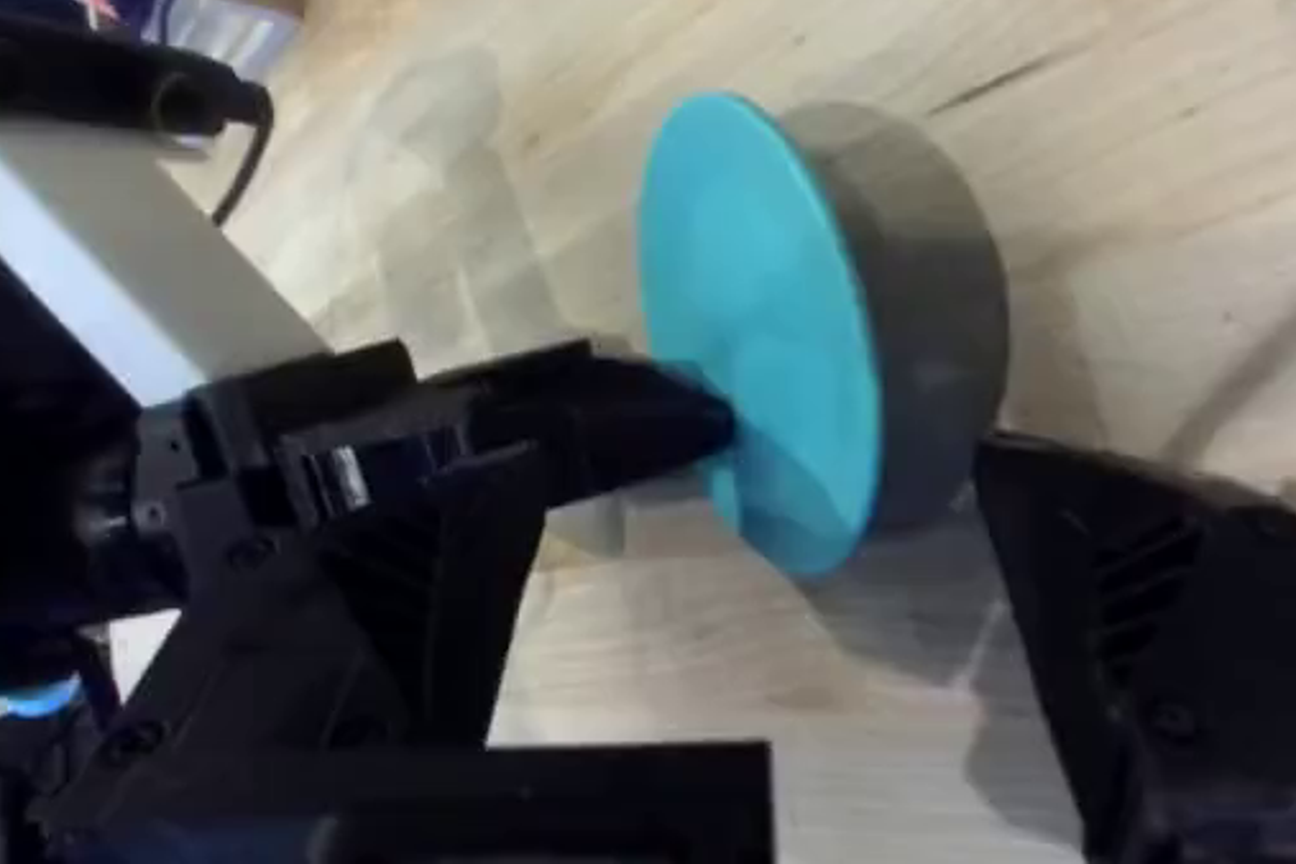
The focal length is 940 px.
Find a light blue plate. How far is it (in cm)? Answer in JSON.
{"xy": [752, 290], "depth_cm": 21.3}
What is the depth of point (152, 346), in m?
0.23
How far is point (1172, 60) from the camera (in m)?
0.18
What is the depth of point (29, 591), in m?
0.25
